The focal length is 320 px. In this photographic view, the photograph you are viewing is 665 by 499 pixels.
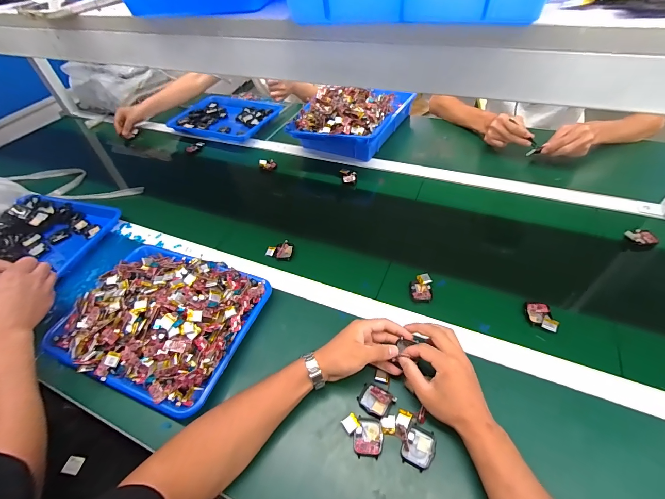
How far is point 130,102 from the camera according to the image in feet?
3.58

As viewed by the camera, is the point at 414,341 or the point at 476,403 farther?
the point at 414,341

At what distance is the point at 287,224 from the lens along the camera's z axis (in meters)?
1.28

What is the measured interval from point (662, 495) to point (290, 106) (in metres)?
1.18

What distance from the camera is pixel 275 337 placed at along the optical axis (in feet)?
1.74

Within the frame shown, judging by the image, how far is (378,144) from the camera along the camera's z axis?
84.5cm

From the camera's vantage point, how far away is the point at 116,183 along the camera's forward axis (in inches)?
57.00

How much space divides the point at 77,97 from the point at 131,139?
1.223ft

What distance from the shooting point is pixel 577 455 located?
15.62 inches

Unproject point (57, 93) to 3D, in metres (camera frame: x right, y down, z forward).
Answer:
(-0.979, -0.557, 1.133)

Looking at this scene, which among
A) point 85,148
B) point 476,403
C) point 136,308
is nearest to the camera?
point 476,403

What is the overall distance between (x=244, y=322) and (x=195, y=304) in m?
0.08

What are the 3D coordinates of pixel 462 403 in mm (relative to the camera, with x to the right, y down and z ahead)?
(157, 186, 383)

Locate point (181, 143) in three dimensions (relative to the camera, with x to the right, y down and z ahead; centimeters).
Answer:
(-51.6, -36.4, 108.8)

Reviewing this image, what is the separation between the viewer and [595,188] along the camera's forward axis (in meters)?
0.85

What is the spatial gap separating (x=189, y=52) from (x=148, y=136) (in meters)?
0.92

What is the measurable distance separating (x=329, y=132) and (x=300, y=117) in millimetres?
96

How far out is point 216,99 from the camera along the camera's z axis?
45.85 inches

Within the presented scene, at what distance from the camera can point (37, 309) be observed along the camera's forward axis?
0.48 m

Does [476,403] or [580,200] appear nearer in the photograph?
[476,403]

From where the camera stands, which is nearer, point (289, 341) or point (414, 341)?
point (414, 341)

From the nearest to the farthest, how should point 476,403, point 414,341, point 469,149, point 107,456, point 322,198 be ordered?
point 476,403 < point 414,341 < point 107,456 < point 469,149 < point 322,198

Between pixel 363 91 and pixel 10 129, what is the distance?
1.79 metres
